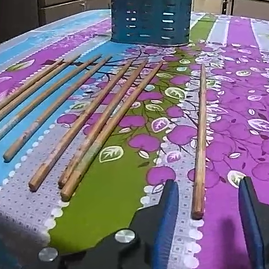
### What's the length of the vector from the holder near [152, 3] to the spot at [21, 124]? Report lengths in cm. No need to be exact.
28

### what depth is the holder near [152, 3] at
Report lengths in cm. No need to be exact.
38

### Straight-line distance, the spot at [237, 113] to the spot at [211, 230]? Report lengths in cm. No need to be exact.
13

